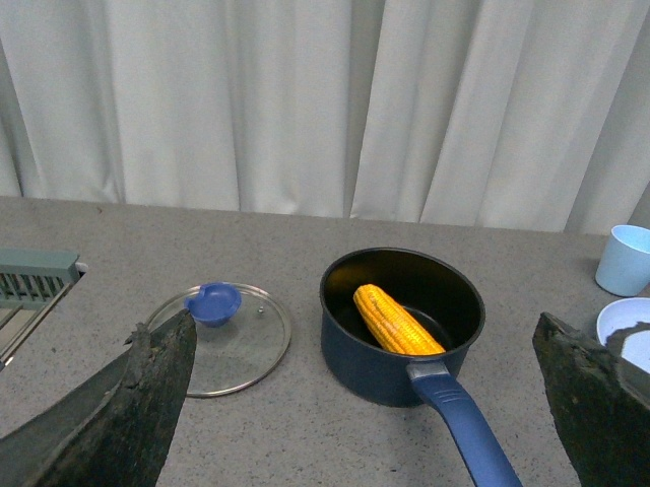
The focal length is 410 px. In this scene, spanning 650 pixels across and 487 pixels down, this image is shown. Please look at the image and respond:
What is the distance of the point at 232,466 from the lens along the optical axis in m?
0.348

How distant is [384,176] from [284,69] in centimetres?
22.5

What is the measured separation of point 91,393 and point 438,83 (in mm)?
634

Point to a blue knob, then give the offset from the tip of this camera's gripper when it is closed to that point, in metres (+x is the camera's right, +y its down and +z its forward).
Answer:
(213, 302), offset (-0.133, 0.037, 0.350)

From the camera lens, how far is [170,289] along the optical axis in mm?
539

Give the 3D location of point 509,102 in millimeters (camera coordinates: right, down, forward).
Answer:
(281, -224, 613)

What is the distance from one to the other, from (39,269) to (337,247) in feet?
1.417

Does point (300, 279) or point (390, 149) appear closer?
point (300, 279)

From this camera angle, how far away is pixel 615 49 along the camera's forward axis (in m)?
0.558

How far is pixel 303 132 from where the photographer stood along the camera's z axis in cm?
63.0

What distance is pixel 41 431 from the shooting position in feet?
0.200

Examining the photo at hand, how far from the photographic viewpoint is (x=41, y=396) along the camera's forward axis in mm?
397

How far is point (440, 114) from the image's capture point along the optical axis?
2.057 ft

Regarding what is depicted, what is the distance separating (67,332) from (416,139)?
555 mm

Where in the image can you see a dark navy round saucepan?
(403, 327)

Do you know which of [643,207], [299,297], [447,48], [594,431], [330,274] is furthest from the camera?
[643,207]

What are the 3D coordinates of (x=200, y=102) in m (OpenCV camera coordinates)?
(-0.189, -0.224, 0.613)

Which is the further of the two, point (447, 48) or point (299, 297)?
point (447, 48)

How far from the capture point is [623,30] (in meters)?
0.546

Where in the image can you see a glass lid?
[224,340]
